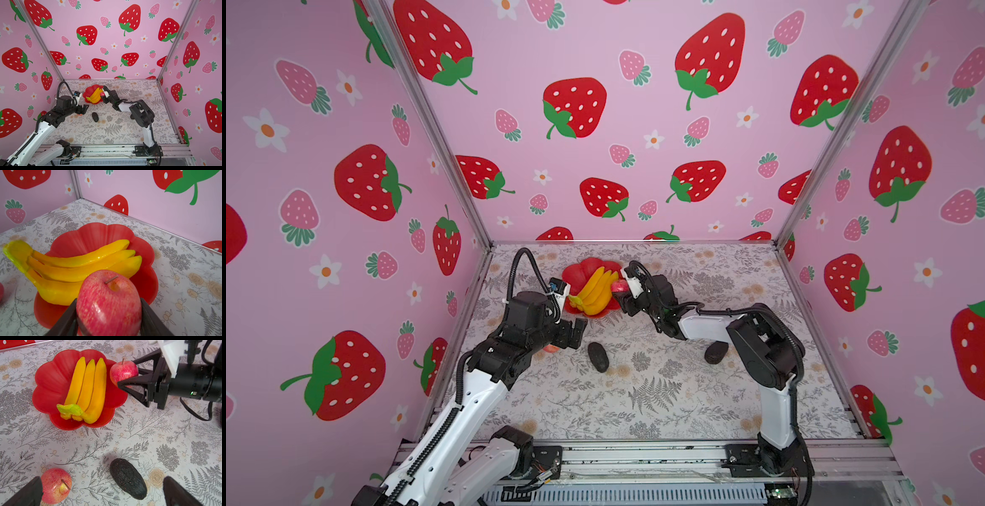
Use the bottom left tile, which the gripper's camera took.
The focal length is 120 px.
For the dark brown-black bumpy fruit seen at (127, 479), the width is 0.048 m.
Between the flowery grey-and-white counter seen at (181, 445) and the dark brown-black bumpy fruit seen at (127, 479), the one that lies farther from the camera is the flowery grey-and-white counter.
